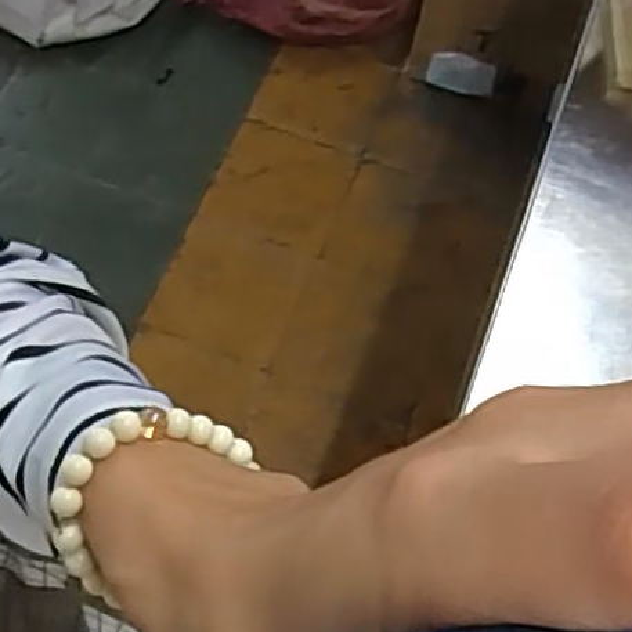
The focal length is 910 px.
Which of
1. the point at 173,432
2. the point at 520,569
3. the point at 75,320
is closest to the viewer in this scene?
the point at 520,569

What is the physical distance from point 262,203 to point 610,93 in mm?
924

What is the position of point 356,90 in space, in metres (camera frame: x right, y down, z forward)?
(0.065, -0.387, 1.575)

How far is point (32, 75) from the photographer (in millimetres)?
1525

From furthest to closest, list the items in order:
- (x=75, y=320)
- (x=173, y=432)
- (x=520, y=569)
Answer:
(x=75, y=320)
(x=173, y=432)
(x=520, y=569)

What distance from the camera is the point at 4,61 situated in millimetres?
1535

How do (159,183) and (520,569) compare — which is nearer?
(520,569)

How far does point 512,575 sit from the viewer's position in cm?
11.2

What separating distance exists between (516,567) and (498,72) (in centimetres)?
145.7

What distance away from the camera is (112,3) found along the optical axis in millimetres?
1590

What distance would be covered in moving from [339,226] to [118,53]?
20.30 inches

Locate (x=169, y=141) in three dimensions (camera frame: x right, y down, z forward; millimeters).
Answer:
(-248, -293, 1510)

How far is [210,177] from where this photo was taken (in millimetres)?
1469

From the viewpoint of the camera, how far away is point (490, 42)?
145.2 centimetres

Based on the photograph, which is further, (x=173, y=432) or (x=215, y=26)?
(x=215, y=26)

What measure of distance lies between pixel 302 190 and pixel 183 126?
24.0 cm

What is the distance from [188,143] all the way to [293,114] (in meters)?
0.184

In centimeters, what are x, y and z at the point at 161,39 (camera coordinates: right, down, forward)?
(-27.3, -48.7, 157.1)

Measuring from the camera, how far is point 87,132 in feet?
4.965

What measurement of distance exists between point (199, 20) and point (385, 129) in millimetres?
382

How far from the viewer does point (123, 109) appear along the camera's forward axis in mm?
1526

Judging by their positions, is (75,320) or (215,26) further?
(215,26)

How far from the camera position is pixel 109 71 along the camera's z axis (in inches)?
60.71
